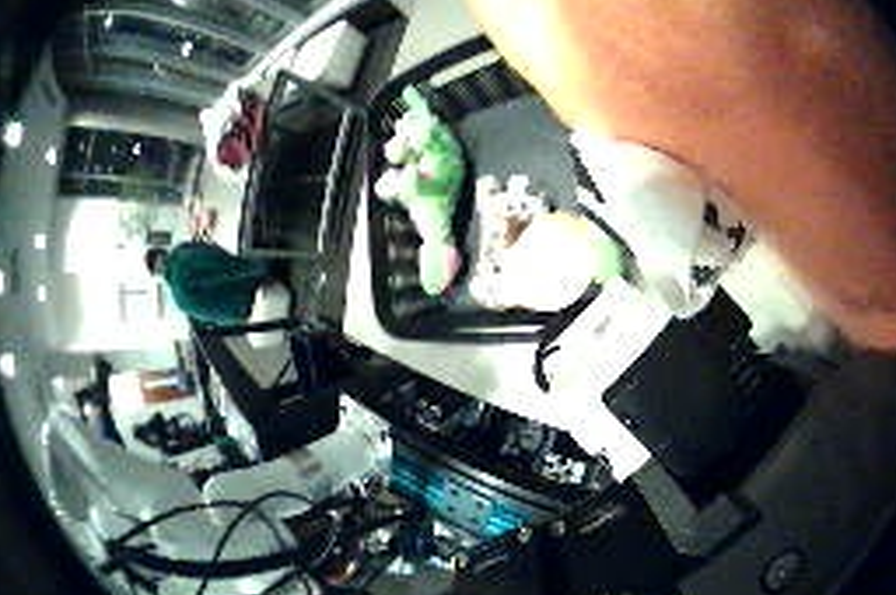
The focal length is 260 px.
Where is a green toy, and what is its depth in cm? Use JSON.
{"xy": [425, 180], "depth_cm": 31.6}
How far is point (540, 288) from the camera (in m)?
0.23
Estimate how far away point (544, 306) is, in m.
0.25
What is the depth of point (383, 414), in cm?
44.5
